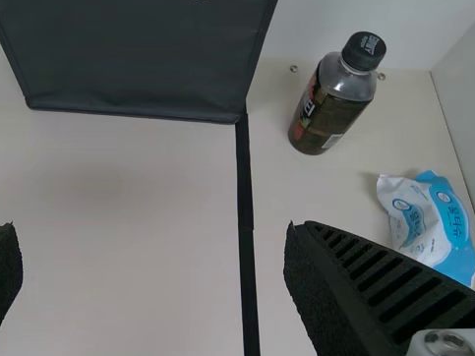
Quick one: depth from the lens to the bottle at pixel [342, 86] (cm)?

About 41.6 cm from the camera.

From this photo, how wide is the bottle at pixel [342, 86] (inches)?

Somewhere near 2.6 in.

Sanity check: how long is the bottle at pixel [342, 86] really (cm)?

I'd say 16.4 cm.

